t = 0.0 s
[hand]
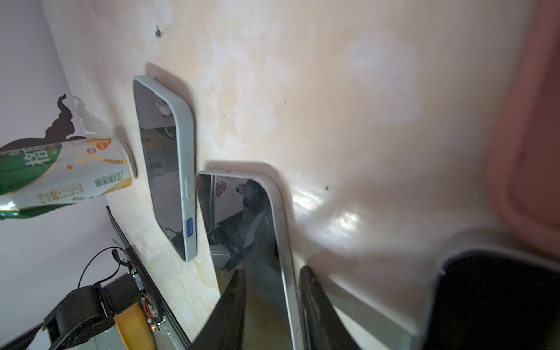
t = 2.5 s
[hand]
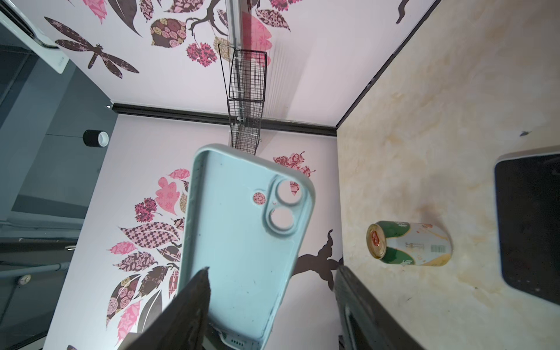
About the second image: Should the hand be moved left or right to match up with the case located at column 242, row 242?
left
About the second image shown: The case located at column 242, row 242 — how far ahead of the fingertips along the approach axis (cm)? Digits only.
3.7
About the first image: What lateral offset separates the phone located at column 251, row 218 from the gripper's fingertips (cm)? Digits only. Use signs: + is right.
-1.0
